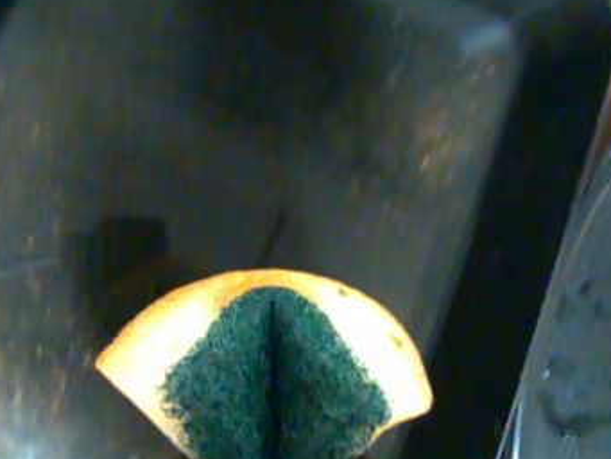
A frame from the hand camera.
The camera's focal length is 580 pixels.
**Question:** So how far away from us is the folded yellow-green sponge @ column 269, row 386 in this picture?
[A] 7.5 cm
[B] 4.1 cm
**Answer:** A

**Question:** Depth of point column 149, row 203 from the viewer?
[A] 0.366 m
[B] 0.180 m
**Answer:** B

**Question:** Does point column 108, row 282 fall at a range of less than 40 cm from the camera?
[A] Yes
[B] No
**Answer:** A

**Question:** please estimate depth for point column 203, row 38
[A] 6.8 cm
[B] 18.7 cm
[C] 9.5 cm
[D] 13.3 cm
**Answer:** B

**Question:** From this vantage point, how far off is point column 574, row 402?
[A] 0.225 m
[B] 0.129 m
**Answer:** A

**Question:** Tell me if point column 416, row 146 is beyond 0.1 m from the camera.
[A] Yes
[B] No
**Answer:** A

